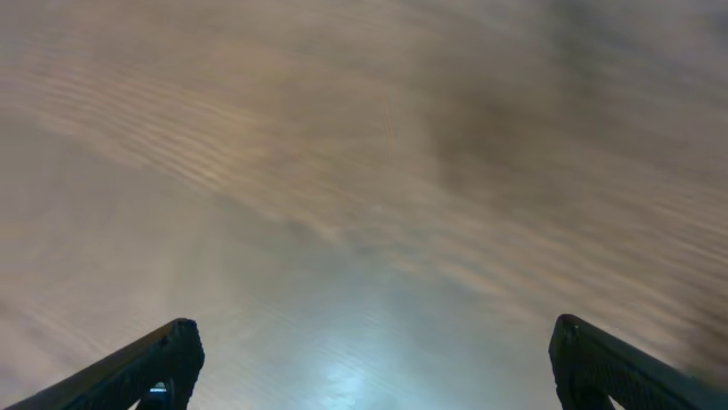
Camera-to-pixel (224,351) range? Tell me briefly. About 31.6 cm.
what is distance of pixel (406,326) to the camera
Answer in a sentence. Pixel (406,326) sits about 28.6 cm away.
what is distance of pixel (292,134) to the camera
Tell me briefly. Depth: 32.6 cm.
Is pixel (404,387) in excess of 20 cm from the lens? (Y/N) Y.
